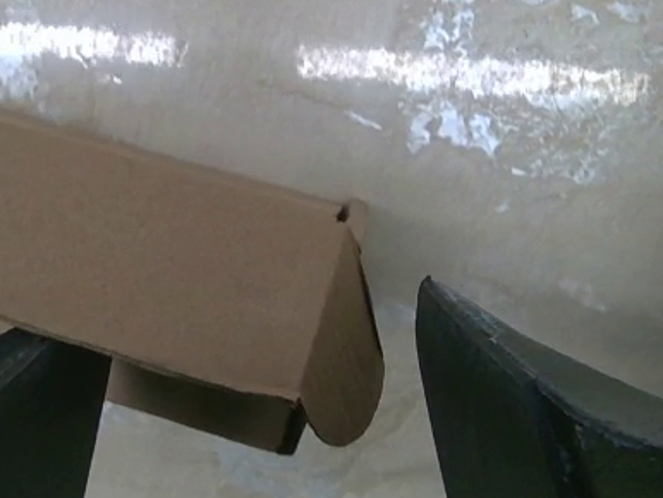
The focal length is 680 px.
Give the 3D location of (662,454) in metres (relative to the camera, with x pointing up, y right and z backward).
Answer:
(-0.017, 0.028, -0.060)

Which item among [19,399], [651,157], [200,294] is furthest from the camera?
[651,157]

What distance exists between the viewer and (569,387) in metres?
0.09

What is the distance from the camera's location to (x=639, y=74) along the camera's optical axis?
22.3 centimetres

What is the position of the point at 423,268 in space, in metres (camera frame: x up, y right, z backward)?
(-0.007, 0.031, -0.236)

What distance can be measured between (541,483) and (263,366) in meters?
0.05

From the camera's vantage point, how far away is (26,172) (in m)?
0.13

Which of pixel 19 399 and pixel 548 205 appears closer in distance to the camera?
pixel 19 399

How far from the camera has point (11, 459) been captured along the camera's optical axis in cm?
8.9

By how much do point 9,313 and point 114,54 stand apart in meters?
0.14

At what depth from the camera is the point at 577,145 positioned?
22.7cm

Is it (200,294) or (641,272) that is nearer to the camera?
(200,294)

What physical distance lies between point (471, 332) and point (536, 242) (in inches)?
5.03

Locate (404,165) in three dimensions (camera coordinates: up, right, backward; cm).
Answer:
(2.8, 2.4, -23.1)

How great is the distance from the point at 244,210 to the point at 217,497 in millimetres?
159

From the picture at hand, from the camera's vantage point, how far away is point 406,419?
0.24m

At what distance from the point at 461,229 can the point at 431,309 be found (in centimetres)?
10.0

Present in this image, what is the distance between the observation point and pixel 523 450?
9.1 cm

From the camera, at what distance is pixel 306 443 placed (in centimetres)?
24.6

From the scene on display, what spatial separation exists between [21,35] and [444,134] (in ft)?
0.50

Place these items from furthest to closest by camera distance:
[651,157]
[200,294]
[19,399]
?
[651,157], [200,294], [19,399]

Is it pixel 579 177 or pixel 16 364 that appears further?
pixel 579 177

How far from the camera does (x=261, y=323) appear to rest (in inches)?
4.70
